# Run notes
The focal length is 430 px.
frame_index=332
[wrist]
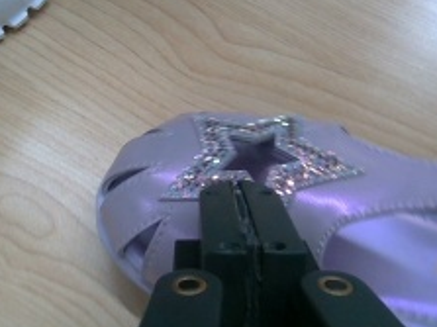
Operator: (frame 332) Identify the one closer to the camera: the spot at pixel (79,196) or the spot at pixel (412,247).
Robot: the spot at pixel (412,247)
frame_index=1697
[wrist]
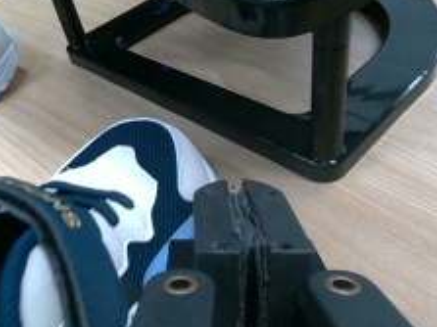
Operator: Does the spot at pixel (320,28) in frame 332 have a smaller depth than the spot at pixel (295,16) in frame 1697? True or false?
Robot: false
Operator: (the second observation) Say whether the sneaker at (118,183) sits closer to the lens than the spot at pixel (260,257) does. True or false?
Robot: false
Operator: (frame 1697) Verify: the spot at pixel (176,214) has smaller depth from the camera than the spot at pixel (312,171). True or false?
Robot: true
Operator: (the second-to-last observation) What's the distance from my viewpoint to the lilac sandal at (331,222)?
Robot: approximately 127 mm
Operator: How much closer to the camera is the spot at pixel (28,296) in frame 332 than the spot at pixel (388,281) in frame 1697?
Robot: 47 mm
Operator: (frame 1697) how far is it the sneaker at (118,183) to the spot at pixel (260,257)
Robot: approximately 110 mm
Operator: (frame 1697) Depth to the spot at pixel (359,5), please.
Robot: approximately 173 mm
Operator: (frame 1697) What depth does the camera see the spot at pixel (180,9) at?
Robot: approximately 406 mm
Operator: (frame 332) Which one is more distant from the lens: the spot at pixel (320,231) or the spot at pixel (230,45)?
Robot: the spot at pixel (230,45)
